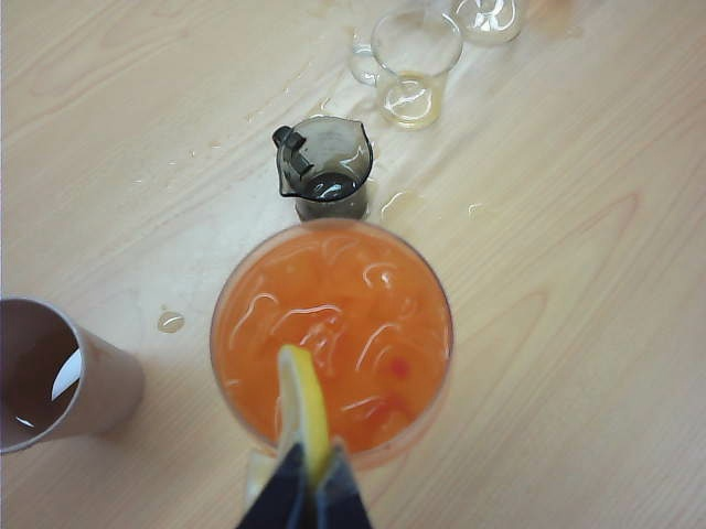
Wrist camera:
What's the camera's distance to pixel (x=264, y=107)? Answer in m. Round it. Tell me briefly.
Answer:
Measured from the camera, pixel (x=264, y=107) is 0.39m away.
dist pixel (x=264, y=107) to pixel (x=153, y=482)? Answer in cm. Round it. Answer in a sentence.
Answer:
The vector from pixel (x=264, y=107) to pixel (x=153, y=482) has a length of 27cm.
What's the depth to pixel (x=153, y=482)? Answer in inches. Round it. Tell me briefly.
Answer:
The camera is separated from pixel (x=153, y=482) by 12in.
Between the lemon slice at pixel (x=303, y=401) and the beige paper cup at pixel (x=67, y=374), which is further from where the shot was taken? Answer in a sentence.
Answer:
Of the beige paper cup at pixel (x=67, y=374) and the lemon slice at pixel (x=303, y=401), the camera is farther from the beige paper cup.
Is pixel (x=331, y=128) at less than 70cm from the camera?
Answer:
yep
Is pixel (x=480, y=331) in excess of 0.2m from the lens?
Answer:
yep
